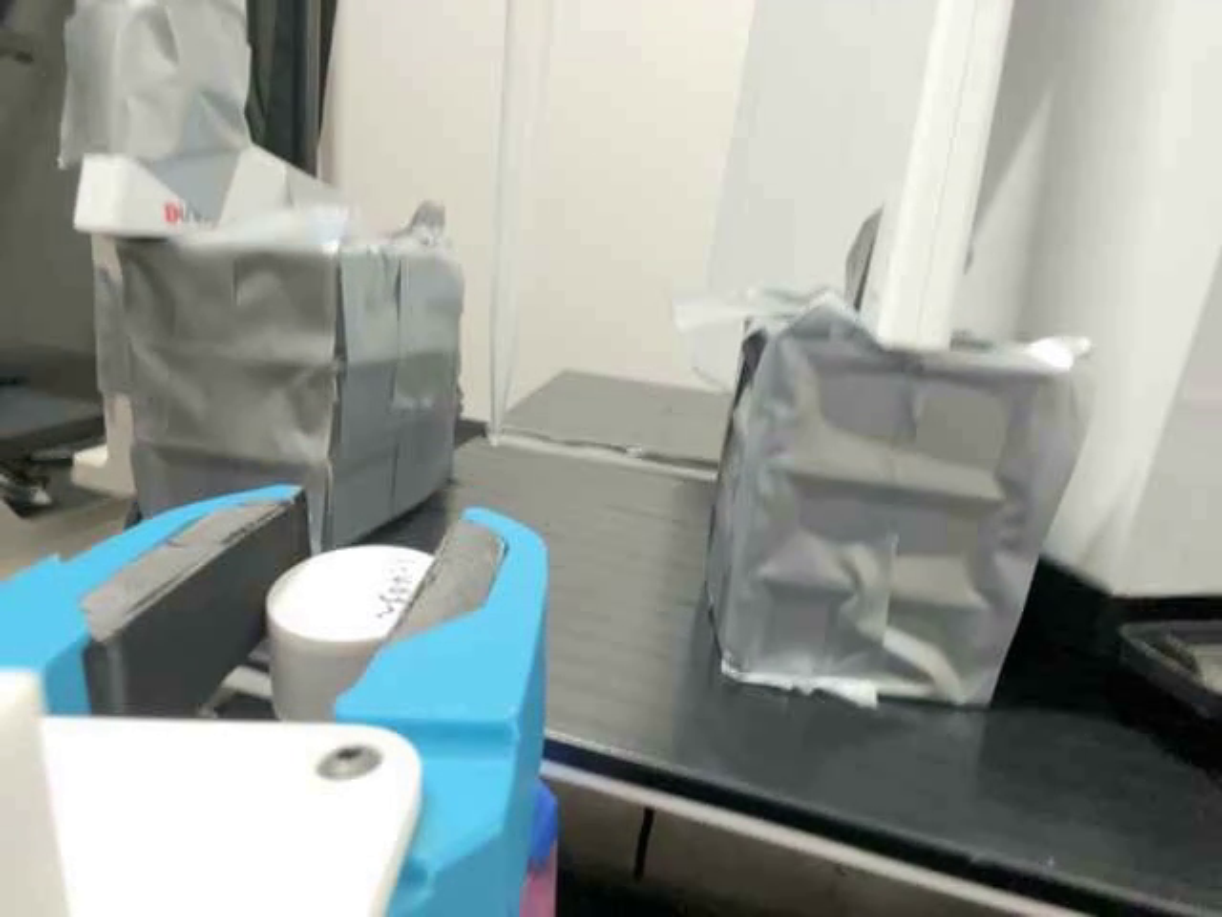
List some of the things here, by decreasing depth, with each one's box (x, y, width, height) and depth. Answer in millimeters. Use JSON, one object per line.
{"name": "gray duct-taped box", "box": [99, 208, 363, 340], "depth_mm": 295}
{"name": "gray duct-taped box", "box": [61, 0, 189, 164], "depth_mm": 284}
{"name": "gray duct-taped box", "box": [706, 292, 379, 413], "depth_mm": 254}
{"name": "black tray", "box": [1121, 619, 101, 101], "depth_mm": 250}
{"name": "white plastic post", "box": [863, 0, 149, 350], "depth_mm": 233}

